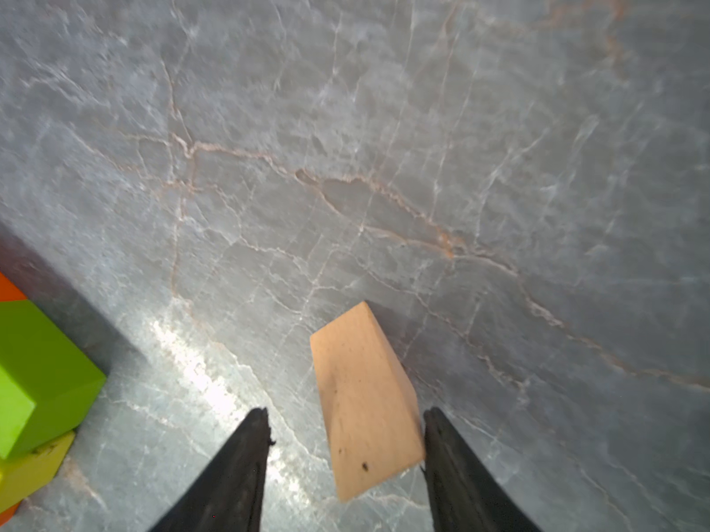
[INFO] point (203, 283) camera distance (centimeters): 13.7
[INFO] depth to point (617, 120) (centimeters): 11.5
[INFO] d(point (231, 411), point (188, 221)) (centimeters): 8.5
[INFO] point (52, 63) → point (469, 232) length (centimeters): 22.8
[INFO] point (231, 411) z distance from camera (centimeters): 13.5
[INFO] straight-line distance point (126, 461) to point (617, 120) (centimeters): 25.4
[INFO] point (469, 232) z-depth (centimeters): 12.2
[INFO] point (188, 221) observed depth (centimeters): 13.8
